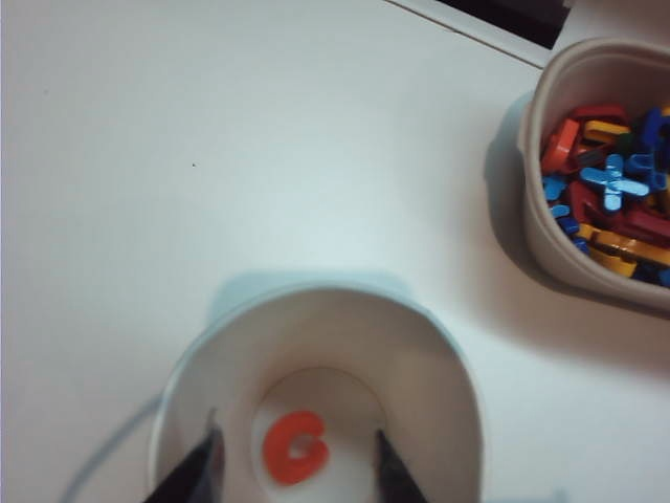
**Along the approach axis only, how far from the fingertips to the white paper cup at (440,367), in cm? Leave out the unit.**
2.4

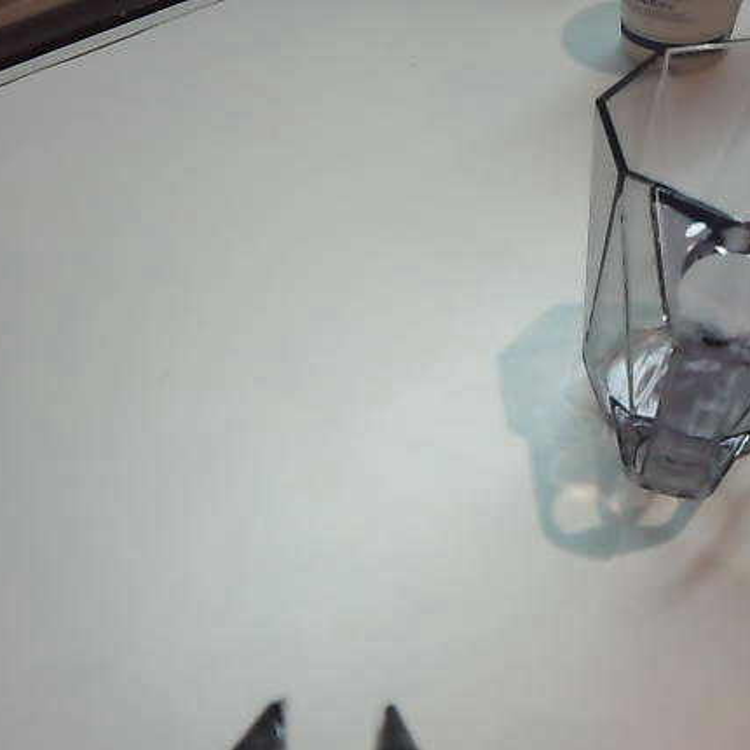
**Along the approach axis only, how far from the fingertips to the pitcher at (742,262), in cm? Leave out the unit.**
10.3

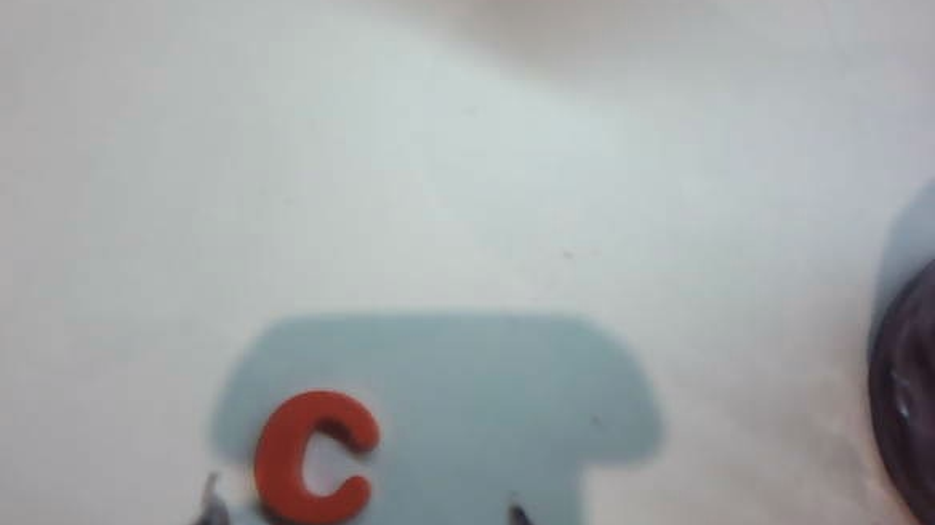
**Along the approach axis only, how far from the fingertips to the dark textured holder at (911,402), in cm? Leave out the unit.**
3.1

